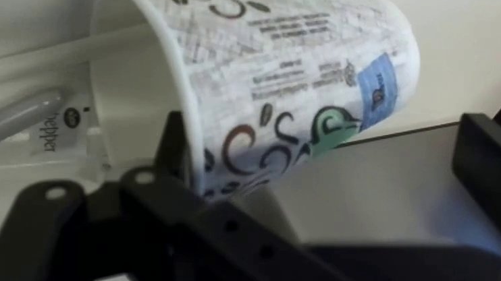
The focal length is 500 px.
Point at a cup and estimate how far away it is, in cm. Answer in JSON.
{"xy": [281, 67], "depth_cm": 14.4}
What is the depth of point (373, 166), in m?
0.315
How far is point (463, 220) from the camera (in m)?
0.297
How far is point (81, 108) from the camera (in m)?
0.217
